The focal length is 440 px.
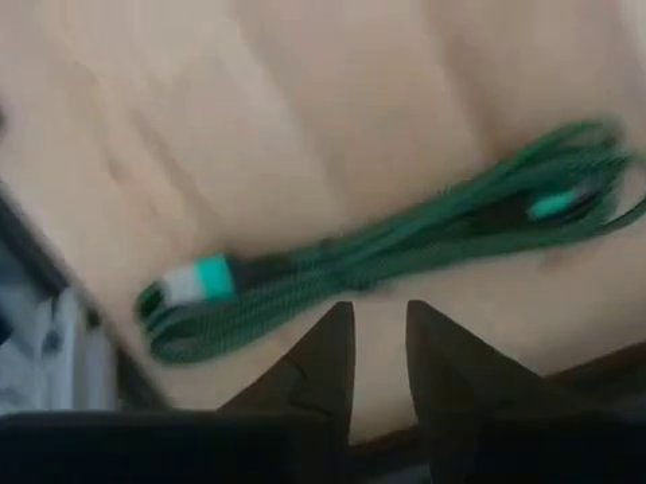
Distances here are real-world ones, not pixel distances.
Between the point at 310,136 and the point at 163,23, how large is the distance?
5.5 centimetres

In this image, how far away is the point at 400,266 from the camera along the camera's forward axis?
0.14m

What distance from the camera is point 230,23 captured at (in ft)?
0.43

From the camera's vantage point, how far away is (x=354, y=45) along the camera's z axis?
0.13 meters

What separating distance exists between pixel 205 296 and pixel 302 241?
0.126 feet

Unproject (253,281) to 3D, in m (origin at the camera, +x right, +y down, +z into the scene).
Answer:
(-0.023, 0.013, 0.149)

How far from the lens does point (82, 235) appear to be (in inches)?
6.48

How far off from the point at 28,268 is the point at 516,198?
6.87 inches

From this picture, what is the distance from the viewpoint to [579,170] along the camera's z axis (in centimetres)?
12.2

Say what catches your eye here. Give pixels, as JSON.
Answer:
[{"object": "coiled green USB cable", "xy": [411, 241]}]

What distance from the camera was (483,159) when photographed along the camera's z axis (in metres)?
0.13

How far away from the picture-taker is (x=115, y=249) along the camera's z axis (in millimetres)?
164

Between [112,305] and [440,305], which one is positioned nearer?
[440,305]

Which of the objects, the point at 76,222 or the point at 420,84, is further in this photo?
the point at 76,222

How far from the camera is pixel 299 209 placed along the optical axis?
0.483ft

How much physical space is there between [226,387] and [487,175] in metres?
0.13

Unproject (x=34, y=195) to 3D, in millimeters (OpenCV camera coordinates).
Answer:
(-104, -17, 161)

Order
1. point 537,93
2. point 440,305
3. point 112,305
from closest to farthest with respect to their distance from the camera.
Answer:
point 537,93, point 440,305, point 112,305
